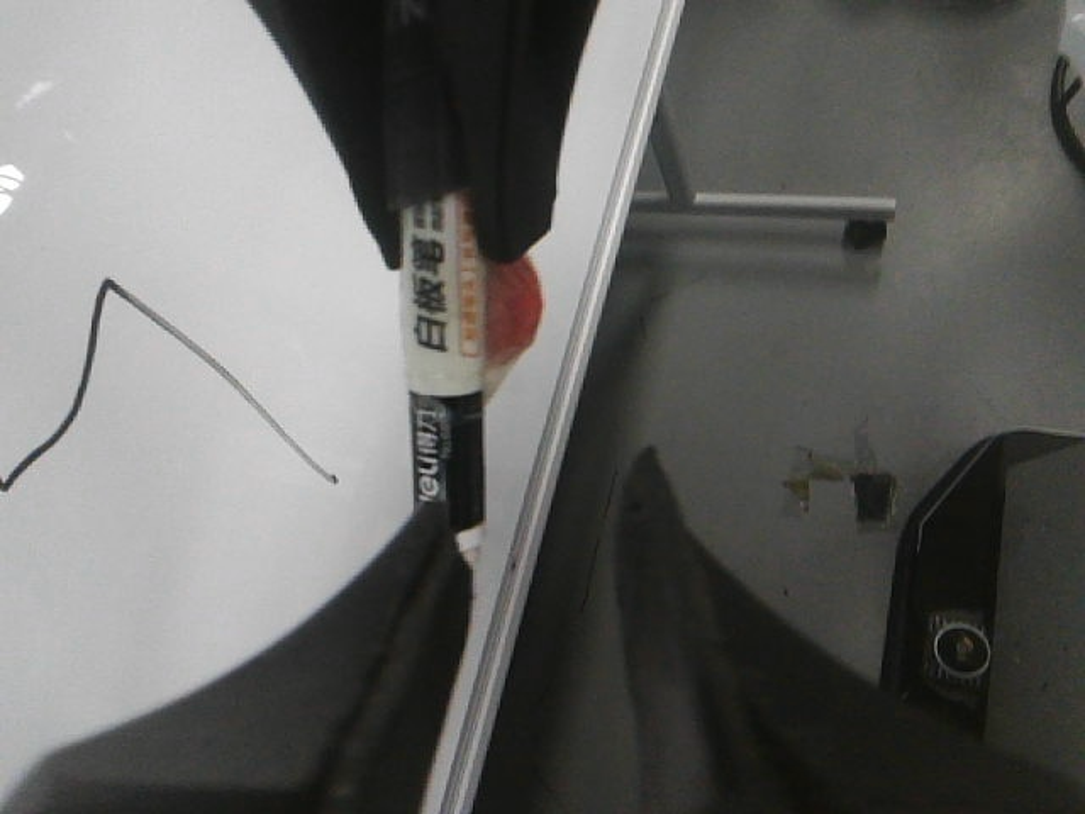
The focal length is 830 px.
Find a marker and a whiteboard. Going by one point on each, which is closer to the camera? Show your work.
Marker: pixel (443, 275), depth ≈ 14.7 cm
Whiteboard: pixel (172, 538), depth ≈ 35.6 cm
Depths: 14.7 < 35.6
Closer to the camera: marker
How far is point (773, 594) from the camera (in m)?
1.06
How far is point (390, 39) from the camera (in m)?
0.13
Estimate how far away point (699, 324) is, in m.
1.26
